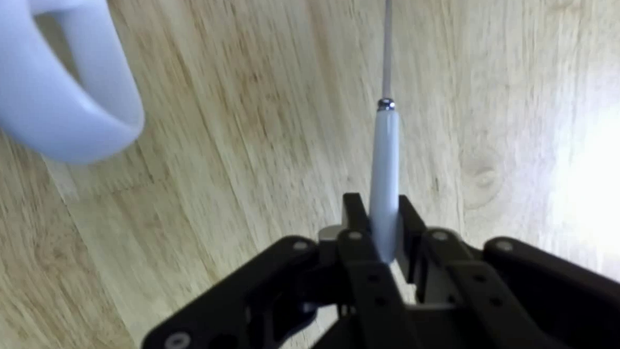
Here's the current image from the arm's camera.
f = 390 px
Q1. Which is the far one, the spot at pixel (378, 313) or the spoon seen at (385, 157)?
[A] the spoon seen at (385, 157)
[B] the spot at pixel (378, 313)
A1. A

Q2. What's the z-distance of the spot at pixel (493, 200) from the camera?
[A] 81.2 cm
[B] 53.6 cm
[C] 23.3 cm
[D] 35.3 cm
A2. C

Q3. What's the distance between the spoon seen at (385, 157) and the spot at pixel (493, 200)?
[A] 16.4 cm
[B] 5.0 cm
[C] 7.4 cm
[D] 11.0 cm
A3. D

Q4. Can you tell how far the spot at pixel (410, 197) is from the camera?
[A] 10.7 cm
[B] 22.0 cm
[C] 45.5 cm
[D] 5.2 cm
A4. B

